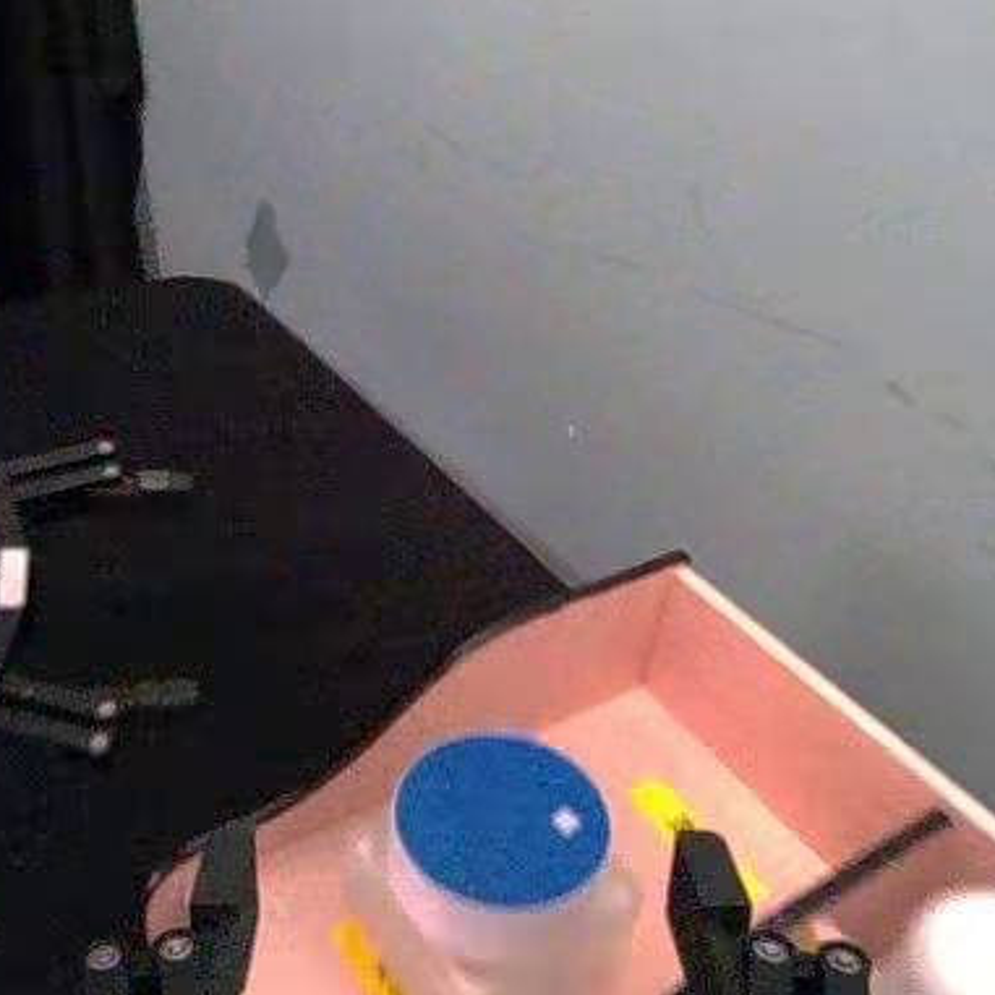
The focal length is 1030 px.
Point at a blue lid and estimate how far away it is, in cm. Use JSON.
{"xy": [502, 818], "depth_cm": 24.5}
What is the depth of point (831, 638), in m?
0.409
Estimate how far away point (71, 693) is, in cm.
30.2
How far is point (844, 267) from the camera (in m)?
0.352
